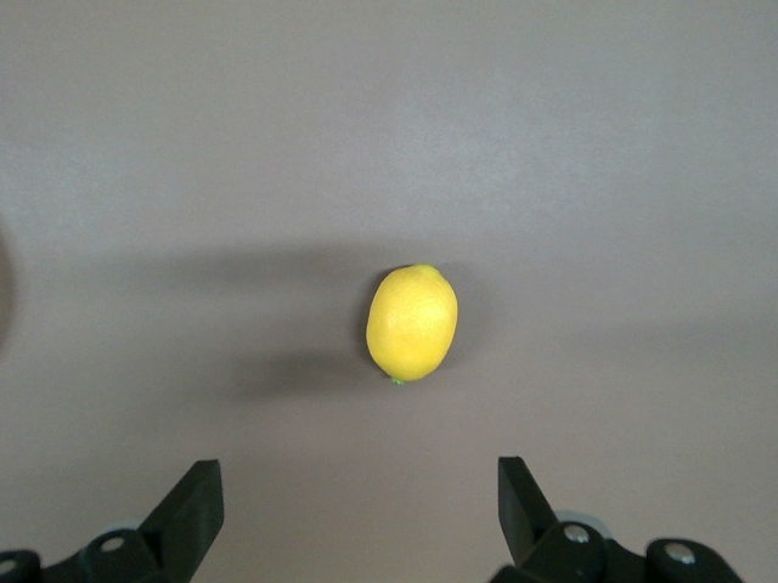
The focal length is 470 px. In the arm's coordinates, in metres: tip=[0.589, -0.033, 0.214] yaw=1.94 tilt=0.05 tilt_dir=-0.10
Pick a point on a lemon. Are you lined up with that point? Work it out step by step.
Lemon: at (411, 321)
Where the gripper would land: (379, 341)
Error right in the image ≈ 0.022 m
Error up in the image ≈ 0.016 m
Image right, in the arm's axes = (cos(yaw), sin(yaw)) = (cos(1.94), sin(1.94)) = (-0.361, 0.933)
Image up, in the arm's axes = (-sin(yaw), cos(yaw)) = (-0.933, -0.361)
Move = error right · image right + error up · image up = 0.022 · (-0.361, 0.933) + 0.016 · (-0.933, -0.361) = (-0.023, 0.015) m
New position = tip + move = (0.589, -0.033) + (-0.023, 0.015) = (0.566, -0.018) m
Length of the move = √((-0.023)² + 0.015²) = 0.027 m
Lined up (within 0.02 m)? 0.027 ≥ 0.02, so no
